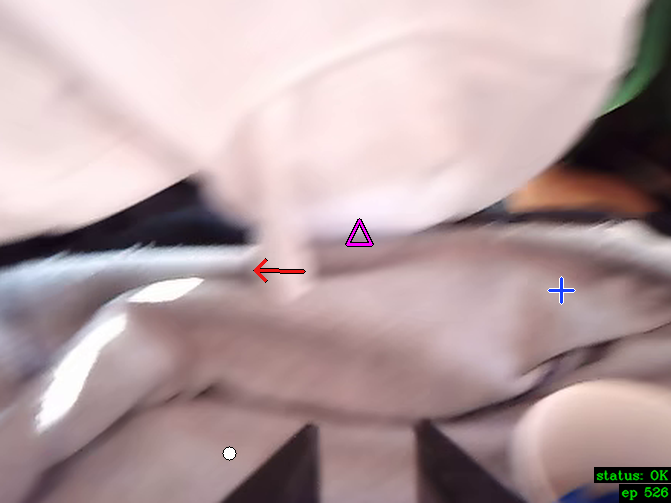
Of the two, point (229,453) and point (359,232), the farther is point (359,232).
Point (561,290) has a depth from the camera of 0.388 m.
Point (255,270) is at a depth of 0.341 m.
